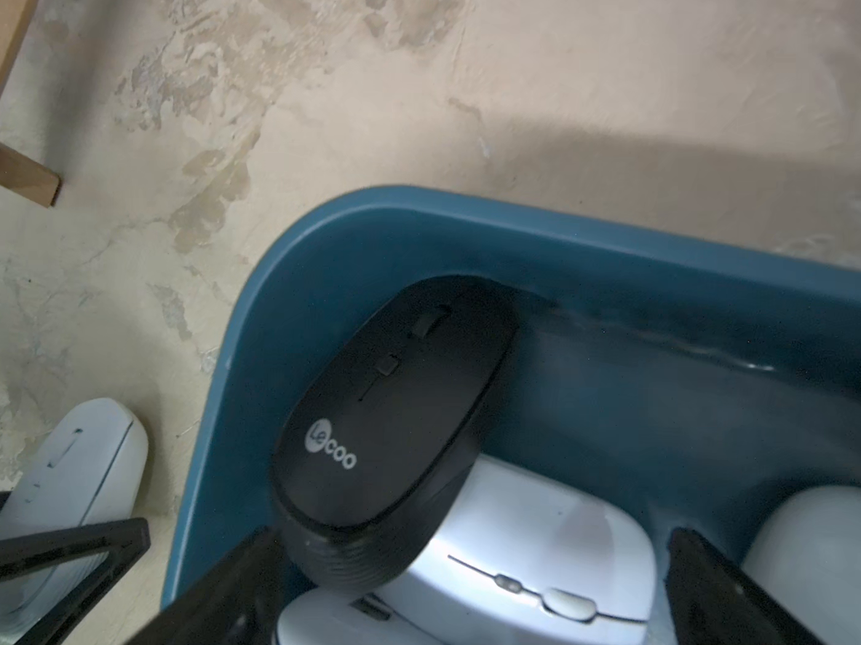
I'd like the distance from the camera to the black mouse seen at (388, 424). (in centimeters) about 11.9cm
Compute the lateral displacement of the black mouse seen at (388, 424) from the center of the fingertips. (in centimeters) 2.5cm left
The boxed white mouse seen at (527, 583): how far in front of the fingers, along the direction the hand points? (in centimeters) about 1.7cm
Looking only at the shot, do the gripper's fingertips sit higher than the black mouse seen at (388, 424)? no
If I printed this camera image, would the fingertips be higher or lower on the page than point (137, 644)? higher
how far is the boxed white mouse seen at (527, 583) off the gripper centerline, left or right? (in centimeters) 1.6cm right
